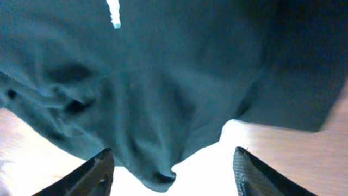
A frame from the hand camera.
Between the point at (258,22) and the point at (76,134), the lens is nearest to the point at (258,22).
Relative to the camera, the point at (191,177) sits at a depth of 227 mm.
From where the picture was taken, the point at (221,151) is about 201 mm away.
